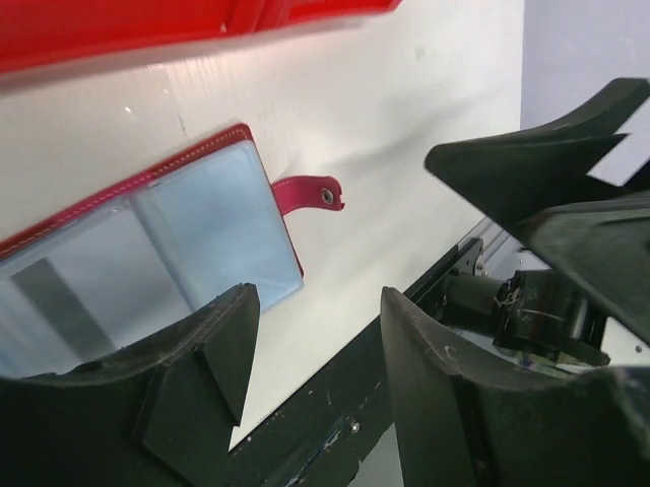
How far does point (x=468, y=127) lie from the point of view of this shot, in centimeters?

Roughly 43.1 cm.

How far does point (x=134, y=92) lie from the point of view of this shot, in centimeters?

Roughly 17.0 cm.

How far does point (x=9, y=241) lie from the point of view of this shot, in centimeters?

Roughly 14.5 cm.

How far does point (x=306, y=379) lie from the point of view of this shot, in centimeters?

Roughly 29.1 cm.

